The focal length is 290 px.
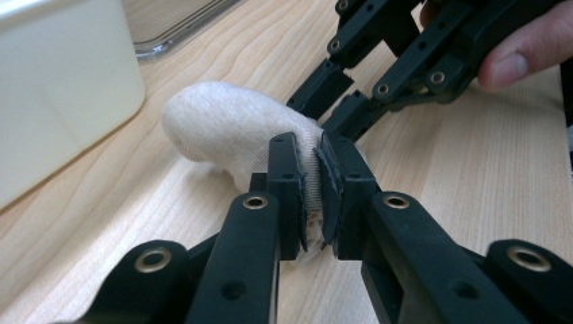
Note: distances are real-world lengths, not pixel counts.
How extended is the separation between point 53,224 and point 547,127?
0.302 metres

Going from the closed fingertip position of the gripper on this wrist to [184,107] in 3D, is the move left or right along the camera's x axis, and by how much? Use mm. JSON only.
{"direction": "left", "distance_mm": 52}

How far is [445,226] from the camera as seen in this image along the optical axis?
0.151m

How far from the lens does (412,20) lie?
15.8 cm

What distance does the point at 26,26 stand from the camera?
0.102 meters

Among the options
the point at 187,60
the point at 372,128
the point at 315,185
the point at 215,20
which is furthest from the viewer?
the point at 215,20

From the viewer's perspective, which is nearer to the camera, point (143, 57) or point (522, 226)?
point (522, 226)

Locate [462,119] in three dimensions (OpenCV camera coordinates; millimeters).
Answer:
(121, -29, 200)

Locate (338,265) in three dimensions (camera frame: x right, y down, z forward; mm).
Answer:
(24, 47, 134)

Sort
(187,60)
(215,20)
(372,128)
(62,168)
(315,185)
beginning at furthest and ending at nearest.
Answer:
(215,20)
(187,60)
(372,128)
(62,168)
(315,185)

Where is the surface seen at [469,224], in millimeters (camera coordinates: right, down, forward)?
(96, 33, 152)

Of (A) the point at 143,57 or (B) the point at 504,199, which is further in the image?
(A) the point at 143,57

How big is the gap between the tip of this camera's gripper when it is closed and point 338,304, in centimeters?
6.1

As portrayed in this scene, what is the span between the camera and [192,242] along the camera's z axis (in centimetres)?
13.4

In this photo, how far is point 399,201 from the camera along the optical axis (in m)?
0.070

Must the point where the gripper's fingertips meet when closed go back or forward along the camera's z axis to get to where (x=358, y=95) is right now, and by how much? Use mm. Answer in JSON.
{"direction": "forward", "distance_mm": 29}

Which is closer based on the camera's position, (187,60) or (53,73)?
(53,73)

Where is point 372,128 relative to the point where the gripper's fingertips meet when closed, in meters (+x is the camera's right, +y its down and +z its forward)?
(0.045, -0.023, 0.076)

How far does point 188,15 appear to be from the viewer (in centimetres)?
24.3

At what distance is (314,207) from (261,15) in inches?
8.45

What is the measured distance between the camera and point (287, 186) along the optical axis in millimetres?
74

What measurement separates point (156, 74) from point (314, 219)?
0.158 meters

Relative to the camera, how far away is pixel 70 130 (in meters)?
0.140

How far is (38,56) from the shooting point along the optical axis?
0.111m

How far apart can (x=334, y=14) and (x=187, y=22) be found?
0.430 feet

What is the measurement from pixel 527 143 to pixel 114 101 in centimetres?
25.4

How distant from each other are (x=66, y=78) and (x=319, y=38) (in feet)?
0.597
